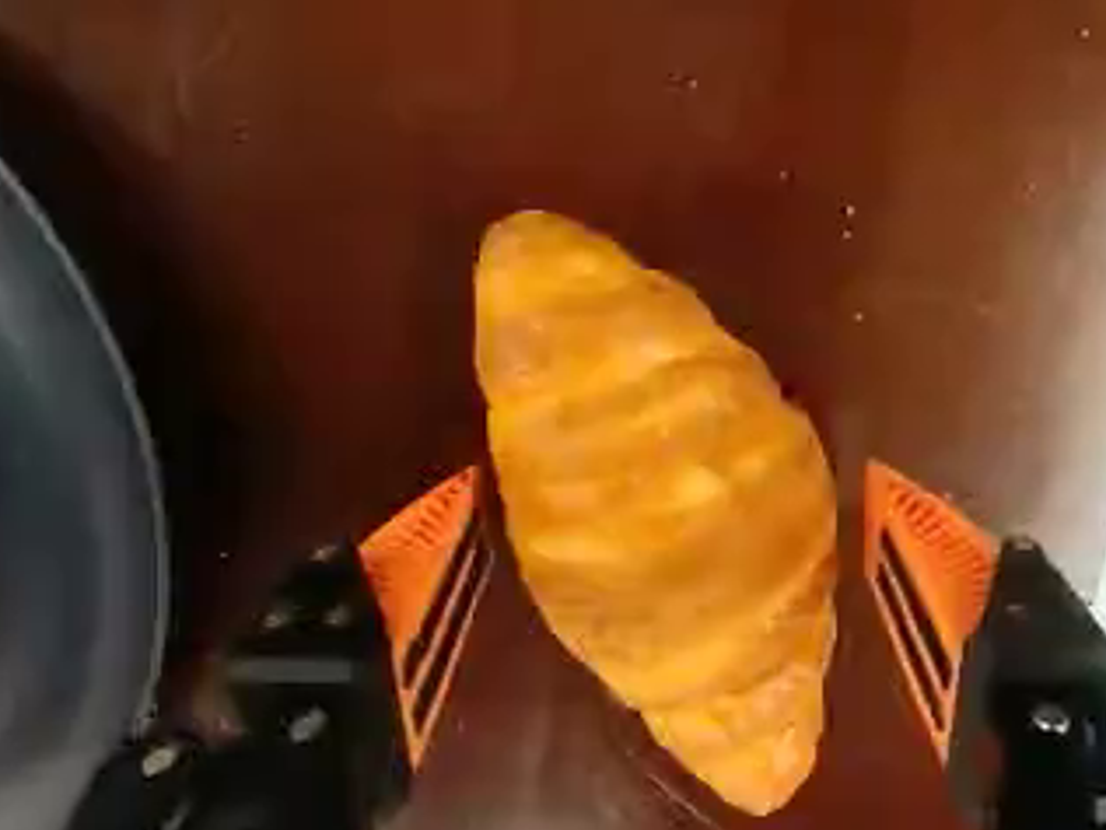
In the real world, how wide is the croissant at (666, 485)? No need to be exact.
6cm
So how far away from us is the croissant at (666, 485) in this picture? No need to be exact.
16cm
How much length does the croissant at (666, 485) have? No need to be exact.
10cm
